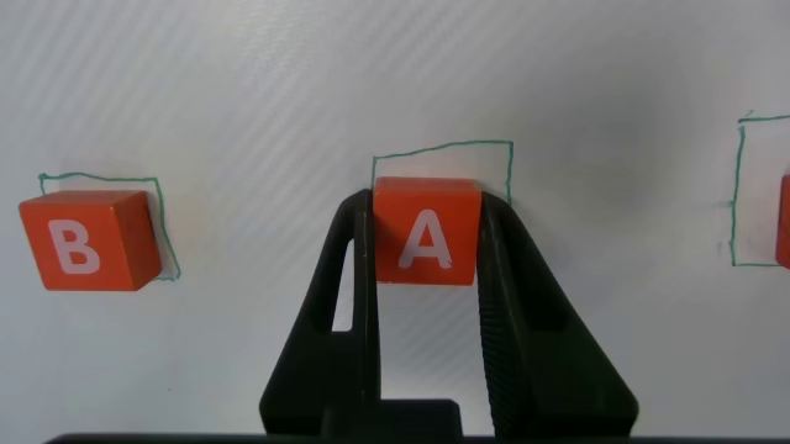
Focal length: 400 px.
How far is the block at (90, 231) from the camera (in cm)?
12.2
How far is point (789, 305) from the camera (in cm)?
13.0
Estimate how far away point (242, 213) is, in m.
0.128
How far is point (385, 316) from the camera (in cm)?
13.8
